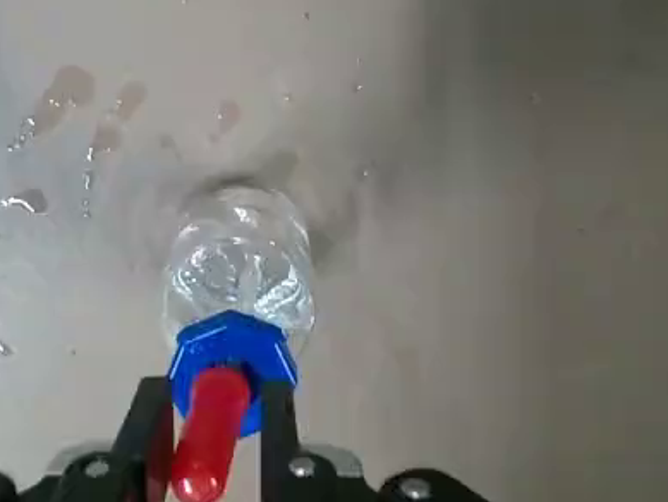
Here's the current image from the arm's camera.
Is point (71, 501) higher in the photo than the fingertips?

no

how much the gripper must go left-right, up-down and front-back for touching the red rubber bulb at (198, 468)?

4 millimeters left; 6 millimeters down; 14 millimeters back

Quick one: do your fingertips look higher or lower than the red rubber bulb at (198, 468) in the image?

higher

